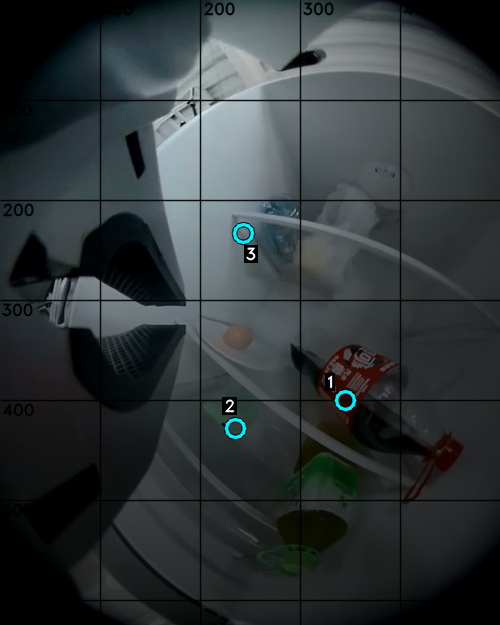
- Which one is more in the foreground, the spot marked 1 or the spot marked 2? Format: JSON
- {"estimate": "spot marked 1"}
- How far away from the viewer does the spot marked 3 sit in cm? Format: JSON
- {"estimate_cm": 25.7}
